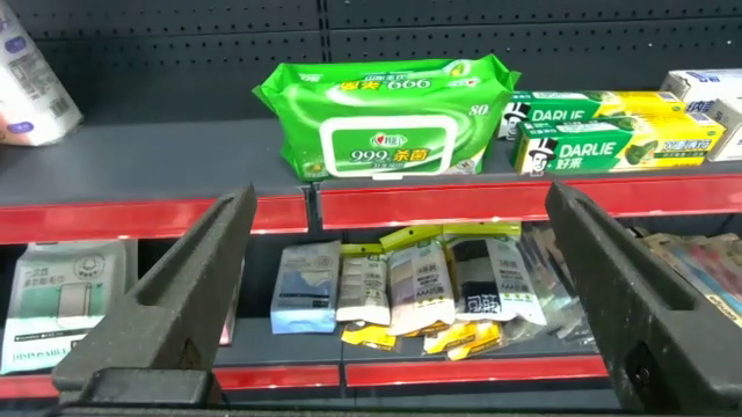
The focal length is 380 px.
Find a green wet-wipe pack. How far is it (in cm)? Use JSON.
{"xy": [387, 121], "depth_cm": 31.0}
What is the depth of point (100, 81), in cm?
56.0
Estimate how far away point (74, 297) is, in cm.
68.5
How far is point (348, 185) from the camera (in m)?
0.37
